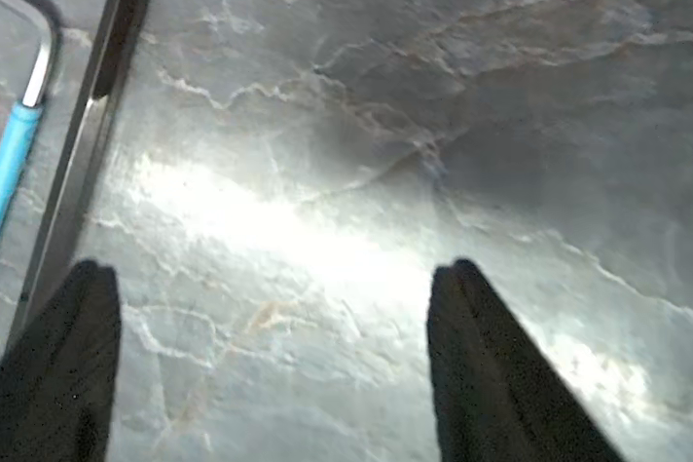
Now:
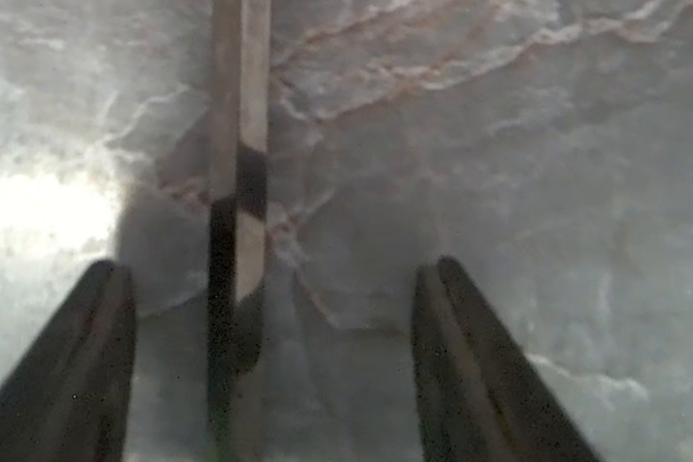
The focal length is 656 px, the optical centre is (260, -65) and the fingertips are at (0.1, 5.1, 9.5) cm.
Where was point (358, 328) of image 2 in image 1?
[478, 228]
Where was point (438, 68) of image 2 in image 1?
[554, 51]
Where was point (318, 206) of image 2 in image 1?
[457, 135]
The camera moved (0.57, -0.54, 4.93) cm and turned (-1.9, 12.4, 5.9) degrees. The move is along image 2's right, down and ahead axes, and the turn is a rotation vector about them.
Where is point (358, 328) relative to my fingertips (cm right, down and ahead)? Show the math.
Match in image 1: (478, 228)
Lens distortion: small
With the camera's turn undone = (478, 228) rotated by (1.9, -12.4, -5.9) degrees = (353, 173)
Shift in y = 173 - 328 = -155 px
Pixels from centre = 173 - (-65) = 238 px
Depth = (focal length · move down - pixels from centre · move ahead) / shift = (656 · (-0.54) - 238 · 4.93) / (-155) = (-354.24 - 1173.34) / (-155) = -1527.58 / (-155) = 9.9 cm
Right of the camera ≈ 1.5 cm
Down from the camera ≈ 5.6 cm
From the fingertips = (right, down, depth) - fingertips = (1.5, 5.6, 9.9) - (0.1, 5.1, 9.5) = (1.4, 0.5, 0.4) cm
Would the fingertips close on that exact spot? yes
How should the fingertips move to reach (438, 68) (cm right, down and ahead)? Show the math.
Match in image 1: (554, 51)
Lens distortion: small
With the camera's turn undone = (554, 51) rotated by (1.9, -12.4, -5.9) degrees = (404, 0)
Shift in y = 0 - 68 = -68 px
Pixels from centre = 0 - (-65) = 65 px
Depth = (focal length · move down - pixels from centre · move ahead) / shift = (656 · (-0.54) - 65 · 4.93) / (-68) = (-354.24 - 320.45) / (-68) = -674.69 / (-68) = 9.9 cm
Right of the camera = (x - centre x) · depth / focal length = (438 - 260) · 9.9 / 656 = 2.7 cm
Down from the camera = (y - centre y) · depth / focal length = (68 - (-65)) · 9.9 / 656 = 2.0 cm
From the fingertips = (right, down, depth) - fingertips = (2.7, 2.0, 9.9) - (0.1, 5.1, 9.5) = (2.6, -3.1, 0.4) cm
Would the fingertips close on that exact spot? no
